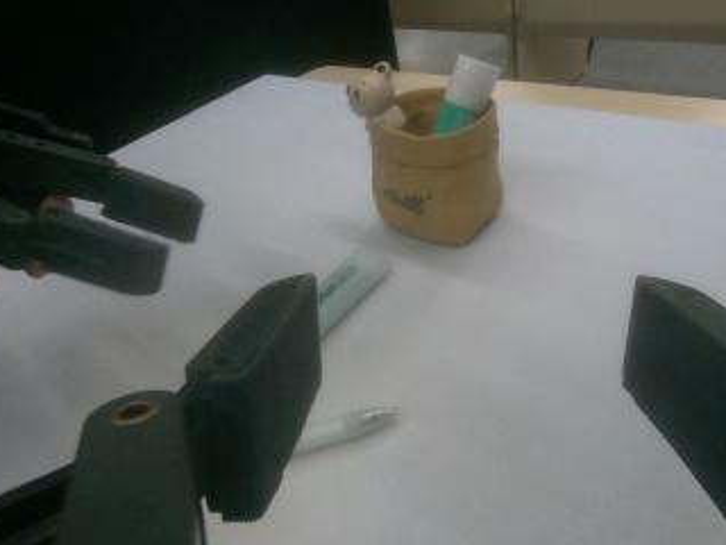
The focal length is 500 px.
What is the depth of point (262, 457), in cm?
7.0
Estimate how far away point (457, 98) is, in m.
0.281
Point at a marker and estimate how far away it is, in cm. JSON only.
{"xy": [330, 432], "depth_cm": 21.8}
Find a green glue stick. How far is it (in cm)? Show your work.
Pixel: (470, 87)
Edge pixels: (447, 93), (484, 106)
Apparent size = √((484 − 447)² + (106 − 93)²) = 39 px
Physical size ≈ 2.2 cm
Depth = focal length × physical size / apparent size = 500 × 2.2 / 39 = 28.2 cm
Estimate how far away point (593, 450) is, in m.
0.201
